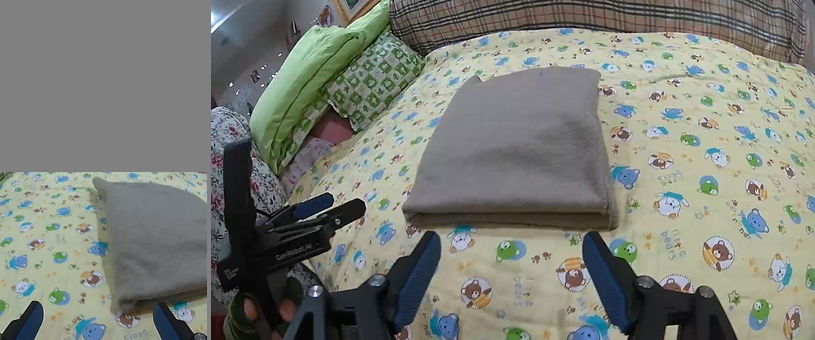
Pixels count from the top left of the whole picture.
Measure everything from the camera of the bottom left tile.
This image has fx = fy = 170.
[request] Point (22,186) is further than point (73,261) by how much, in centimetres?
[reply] 18.6 cm
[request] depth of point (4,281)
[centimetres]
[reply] 21.5 cm
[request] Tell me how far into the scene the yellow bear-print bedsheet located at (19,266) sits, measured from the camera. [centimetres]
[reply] 23.8 cm
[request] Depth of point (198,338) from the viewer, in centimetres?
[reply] 6.9 cm
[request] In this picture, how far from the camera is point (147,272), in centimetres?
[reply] 19.8 cm
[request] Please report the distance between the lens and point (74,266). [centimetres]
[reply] 24.5 cm
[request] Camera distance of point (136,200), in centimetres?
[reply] 28.0 cm
